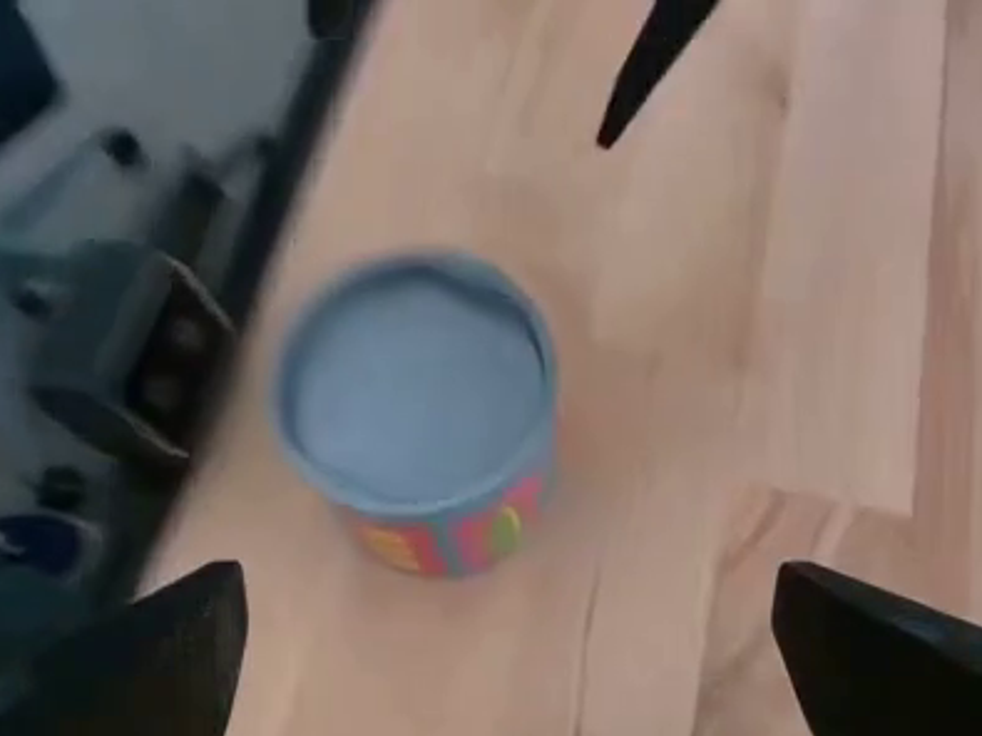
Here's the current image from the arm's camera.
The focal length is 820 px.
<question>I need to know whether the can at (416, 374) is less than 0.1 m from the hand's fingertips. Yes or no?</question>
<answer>Yes</answer>
